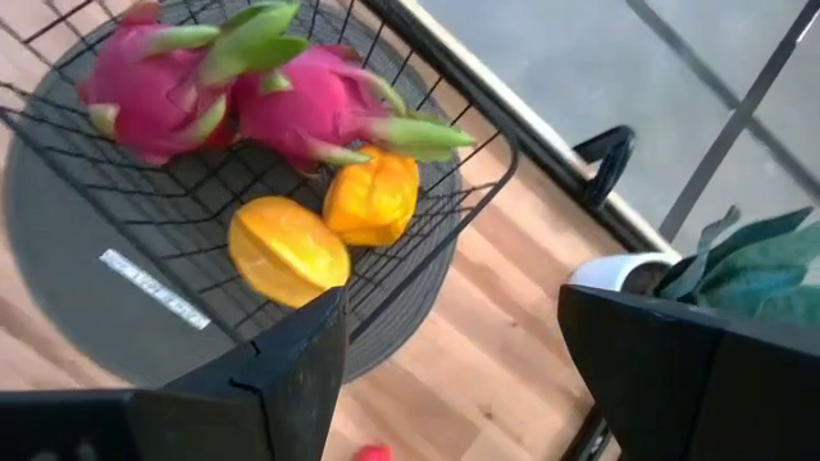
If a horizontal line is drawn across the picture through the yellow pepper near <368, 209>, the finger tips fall below it.
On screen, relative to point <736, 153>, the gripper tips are lower.
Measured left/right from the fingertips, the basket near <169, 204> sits 9 inches left.
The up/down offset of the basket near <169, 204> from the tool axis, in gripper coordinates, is 2 inches down.
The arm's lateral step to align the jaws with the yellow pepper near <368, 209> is 2 inches left.
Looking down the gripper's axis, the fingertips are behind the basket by 9 inches.
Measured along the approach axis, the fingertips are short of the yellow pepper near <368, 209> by 9 inches.
